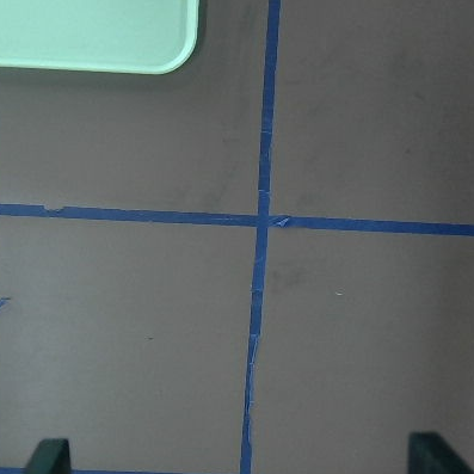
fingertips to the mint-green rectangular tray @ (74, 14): 15.9 inches
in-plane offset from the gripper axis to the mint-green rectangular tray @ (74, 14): 4.5 inches to the left, then 8.6 inches up
